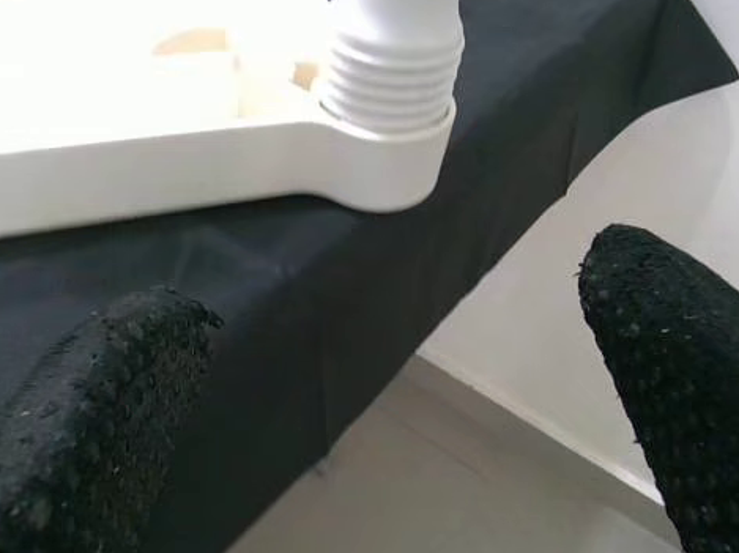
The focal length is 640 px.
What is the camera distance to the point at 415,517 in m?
0.850

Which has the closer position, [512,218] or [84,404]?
[84,404]

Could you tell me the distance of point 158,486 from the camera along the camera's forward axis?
8.1cm

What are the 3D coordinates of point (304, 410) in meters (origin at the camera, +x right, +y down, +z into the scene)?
(-0.023, 0.049, 0.240)

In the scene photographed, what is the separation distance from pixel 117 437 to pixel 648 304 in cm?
6.7

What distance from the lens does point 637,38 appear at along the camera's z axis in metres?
0.462

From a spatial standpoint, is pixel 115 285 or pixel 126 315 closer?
pixel 126 315

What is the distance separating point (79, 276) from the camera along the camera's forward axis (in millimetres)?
202

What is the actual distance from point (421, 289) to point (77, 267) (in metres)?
0.144

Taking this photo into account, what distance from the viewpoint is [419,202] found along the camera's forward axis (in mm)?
264

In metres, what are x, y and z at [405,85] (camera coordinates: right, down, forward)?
(0.013, -0.066, 0.219)

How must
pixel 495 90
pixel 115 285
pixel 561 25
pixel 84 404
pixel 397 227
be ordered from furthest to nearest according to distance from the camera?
1. pixel 561 25
2. pixel 495 90
3. pixel 397 227
4. pixel 115 285
5. pixel 84 404

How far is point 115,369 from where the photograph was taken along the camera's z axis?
0.239 feet

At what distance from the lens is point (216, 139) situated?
0.222 metres

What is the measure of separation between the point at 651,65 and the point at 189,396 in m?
0.510

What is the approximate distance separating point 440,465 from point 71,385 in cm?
86.8

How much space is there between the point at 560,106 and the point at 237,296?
24.7 cm

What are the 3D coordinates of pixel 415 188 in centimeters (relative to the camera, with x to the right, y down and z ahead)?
(1.8, -3.4, 24.6)

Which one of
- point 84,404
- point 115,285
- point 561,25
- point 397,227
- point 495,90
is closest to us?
point 84,404

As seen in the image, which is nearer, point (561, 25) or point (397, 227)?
point (397, 227)

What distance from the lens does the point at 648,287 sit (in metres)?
0.086

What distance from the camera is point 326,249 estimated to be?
23.2 centimetres

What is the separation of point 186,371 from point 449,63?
165 millimetres
